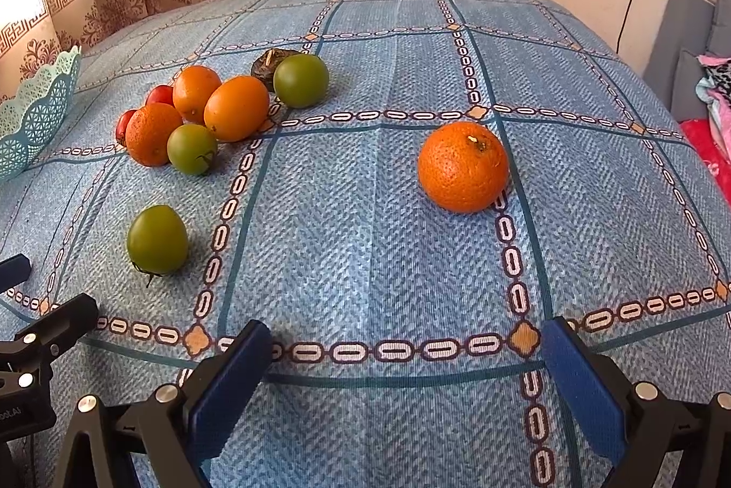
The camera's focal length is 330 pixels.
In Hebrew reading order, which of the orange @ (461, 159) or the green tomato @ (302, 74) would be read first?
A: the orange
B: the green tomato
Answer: A
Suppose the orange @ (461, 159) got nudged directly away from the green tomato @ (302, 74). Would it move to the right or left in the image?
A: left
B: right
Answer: B
